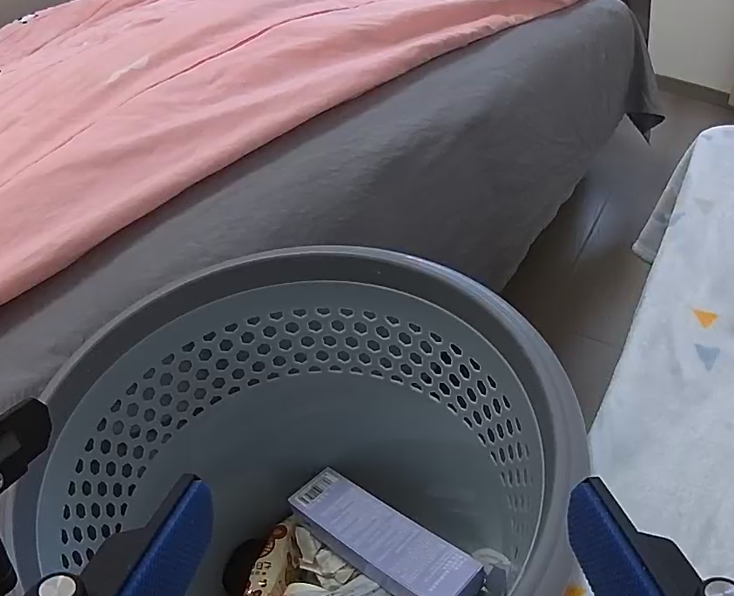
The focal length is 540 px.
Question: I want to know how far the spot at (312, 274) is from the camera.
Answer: Maybe 31.0 centimetres.

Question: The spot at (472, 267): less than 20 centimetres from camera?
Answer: No

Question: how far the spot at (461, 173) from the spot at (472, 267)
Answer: Looks like 11.1 centimetres.

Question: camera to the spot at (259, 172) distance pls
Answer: Close to 38.3 centimetres.

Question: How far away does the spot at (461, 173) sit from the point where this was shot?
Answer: It's 51.2 centimetres away.

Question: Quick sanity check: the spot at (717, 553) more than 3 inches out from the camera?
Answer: Yes

